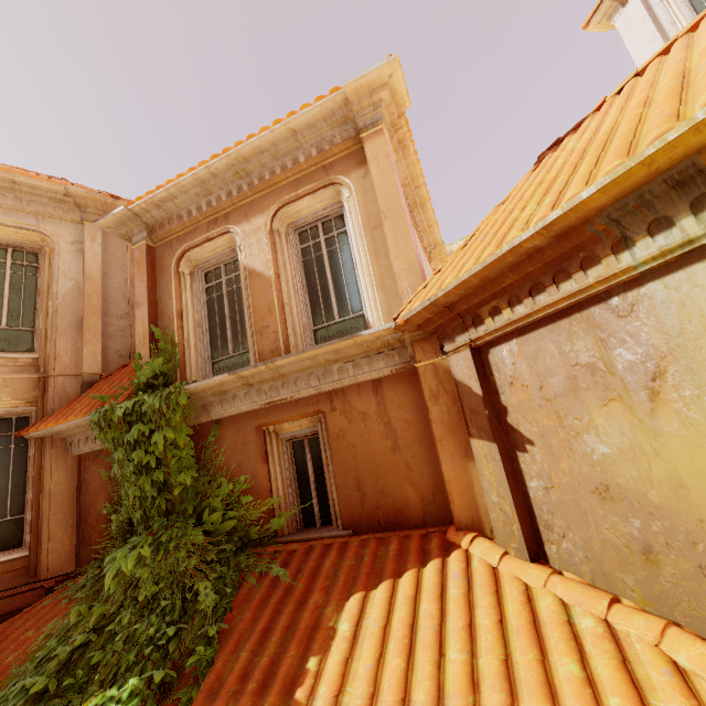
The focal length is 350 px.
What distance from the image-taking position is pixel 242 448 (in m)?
5.82

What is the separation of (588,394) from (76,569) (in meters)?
8.97

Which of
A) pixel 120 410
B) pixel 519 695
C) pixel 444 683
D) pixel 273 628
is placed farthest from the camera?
pixel 120 410

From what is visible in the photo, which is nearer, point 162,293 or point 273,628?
point 273,628

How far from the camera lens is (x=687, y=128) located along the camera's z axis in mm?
1992

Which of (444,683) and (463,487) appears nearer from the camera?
(444,683)

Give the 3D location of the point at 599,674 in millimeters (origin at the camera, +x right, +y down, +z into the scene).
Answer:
(1738, 2267, 2488)

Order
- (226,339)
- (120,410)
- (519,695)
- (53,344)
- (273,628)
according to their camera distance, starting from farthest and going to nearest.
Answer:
(53,344), (226,339), (120,410), (273,628), (519,695)

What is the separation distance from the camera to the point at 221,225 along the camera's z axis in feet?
22.2

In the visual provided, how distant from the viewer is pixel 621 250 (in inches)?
106

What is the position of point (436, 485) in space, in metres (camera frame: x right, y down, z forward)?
(1.09, 1.74, 4.61)

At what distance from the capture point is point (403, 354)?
16.3 ft

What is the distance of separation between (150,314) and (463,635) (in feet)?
22.7

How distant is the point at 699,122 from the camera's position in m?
1.96

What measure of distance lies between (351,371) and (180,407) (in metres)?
2.82

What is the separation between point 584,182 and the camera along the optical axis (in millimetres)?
2539

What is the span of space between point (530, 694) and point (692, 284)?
311cm

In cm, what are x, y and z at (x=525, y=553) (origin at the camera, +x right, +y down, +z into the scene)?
(170, 198, 348)

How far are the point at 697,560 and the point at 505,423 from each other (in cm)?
170

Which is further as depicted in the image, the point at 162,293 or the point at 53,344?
the point at 53,344

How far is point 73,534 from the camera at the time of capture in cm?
685

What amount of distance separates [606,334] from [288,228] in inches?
208

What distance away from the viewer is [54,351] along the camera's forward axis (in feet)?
24.8
